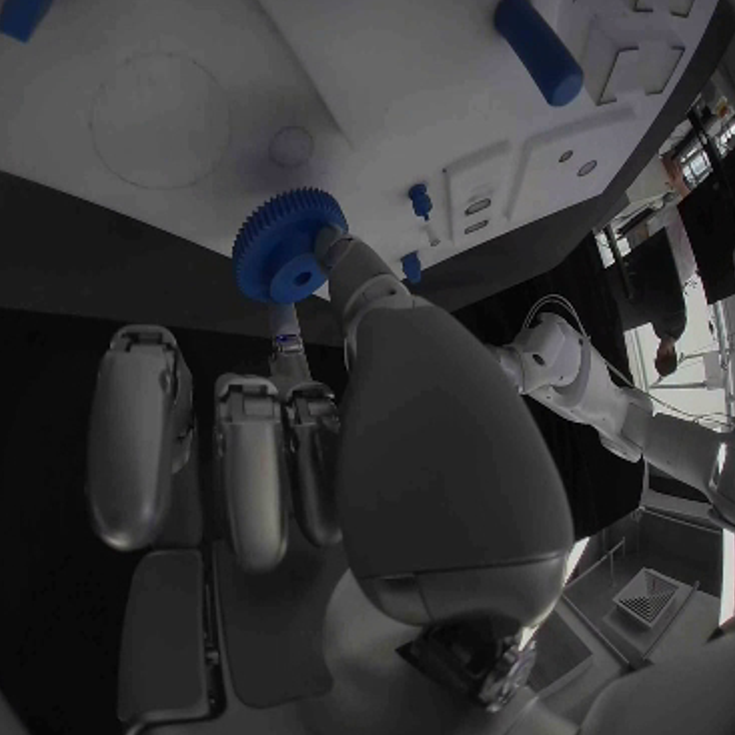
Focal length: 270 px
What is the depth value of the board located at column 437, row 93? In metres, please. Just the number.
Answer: 0.094
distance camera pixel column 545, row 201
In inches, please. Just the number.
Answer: 9.2
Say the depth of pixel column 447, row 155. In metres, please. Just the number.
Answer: 0.151
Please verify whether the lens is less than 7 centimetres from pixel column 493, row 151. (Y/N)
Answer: N
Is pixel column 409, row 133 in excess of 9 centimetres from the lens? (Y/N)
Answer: Y
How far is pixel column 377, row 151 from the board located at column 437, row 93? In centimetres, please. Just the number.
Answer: 4.7
